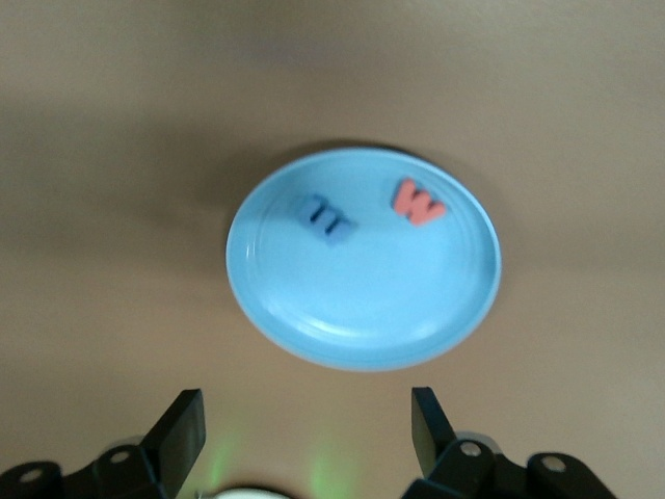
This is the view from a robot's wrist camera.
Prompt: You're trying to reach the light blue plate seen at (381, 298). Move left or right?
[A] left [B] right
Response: [B]

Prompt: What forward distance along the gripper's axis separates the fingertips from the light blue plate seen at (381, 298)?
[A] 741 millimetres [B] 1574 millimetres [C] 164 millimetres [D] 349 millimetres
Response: [C]

